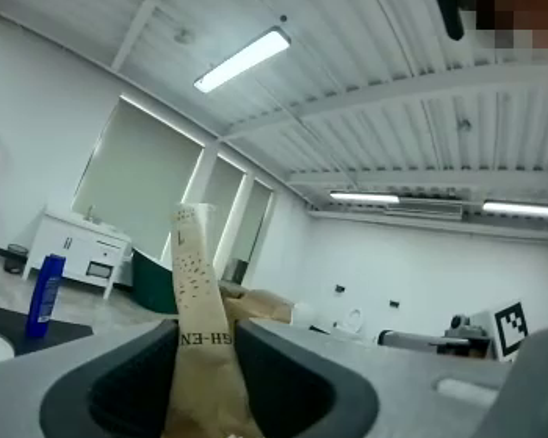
<question>Is point (2, 130) more remote from the camera than point (176, 141)? Reply YES or NO.</question>
<answer>NO</answer>
<question>Would point (343, 53) be farther from the viewpoint than point (306, 86)? Reply YES or NO.</question>
<answer>NO</answer>
<question>Of the two, point (323, 229) and point (323, 16), which is closest to the camera?</question>
<answer>point (323, 16)</answer>
<question>I want to know how far point (226, 246) is from the camera. (Unit: metres)</question>
<answer>4.13</answer>
